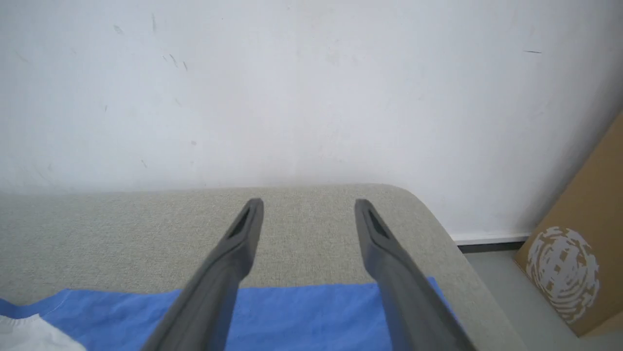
Prompt: Need depth of pixel (222, 94) from the camera.
Response: approx. 45.3 centimetres

Prompt: What's the depth to the flat blue sleeve seen at (302, 317)?
Response: approx. 23.3 centimetres

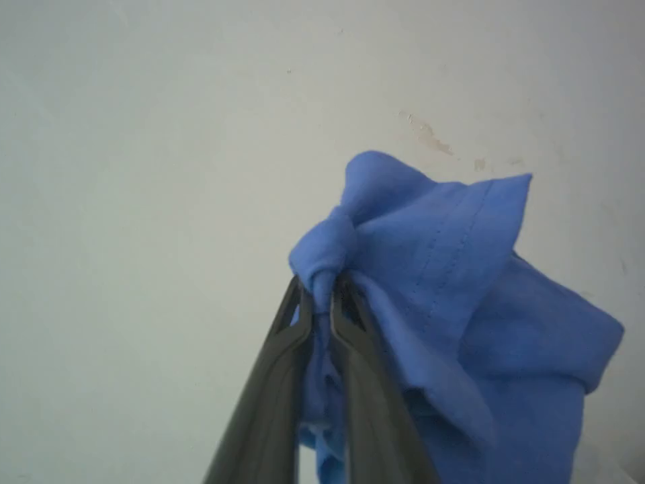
Prompt: Need depth of the pale wall seen at (105, 135) from the camera.
Response: approx. 45.6 centimetres

Prompt: What's the depth to pixel (117, 262)?
Response: approx. 49.9 centimetres

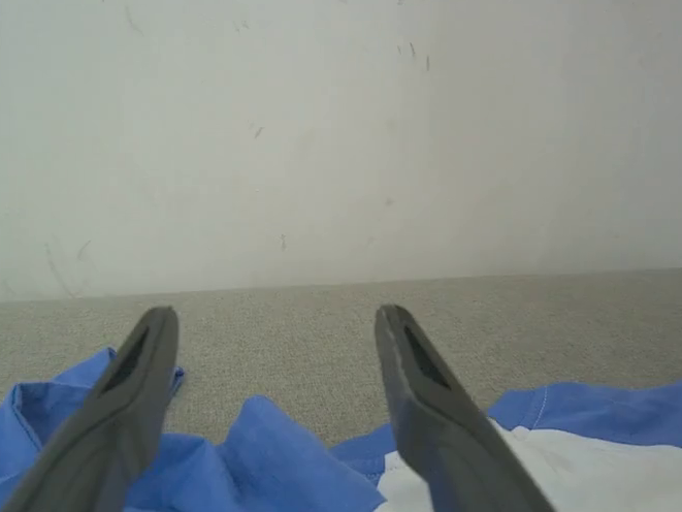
Prompt: Need depth of the white wall seen at (298, 74) from the camera.
Response: approx. 52.6 centimetres

Prompt: What's the depth to pixel (242, 12)?
Response: approx. 48.9 centimetres

